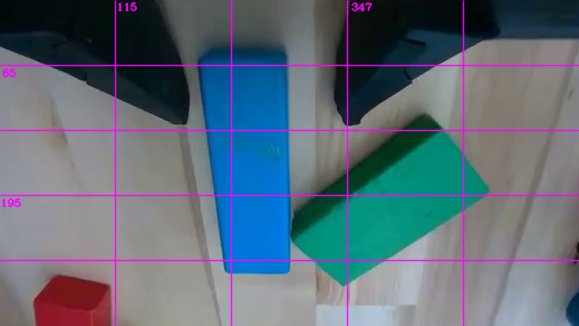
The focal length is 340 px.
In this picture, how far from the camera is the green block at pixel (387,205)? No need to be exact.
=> ~10 cm
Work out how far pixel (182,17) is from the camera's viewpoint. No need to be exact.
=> ~10 cm
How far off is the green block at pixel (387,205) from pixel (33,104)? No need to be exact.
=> ~12 cm
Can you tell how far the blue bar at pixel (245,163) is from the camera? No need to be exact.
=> ~10 cm
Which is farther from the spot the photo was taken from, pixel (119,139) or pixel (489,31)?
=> pixel (119,139)
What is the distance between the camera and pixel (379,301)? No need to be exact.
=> ~14 cm
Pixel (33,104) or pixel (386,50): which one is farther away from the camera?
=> pixel (33,104)
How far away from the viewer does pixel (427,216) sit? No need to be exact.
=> ~10 cm
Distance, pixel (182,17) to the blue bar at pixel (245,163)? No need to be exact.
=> ~4 cm
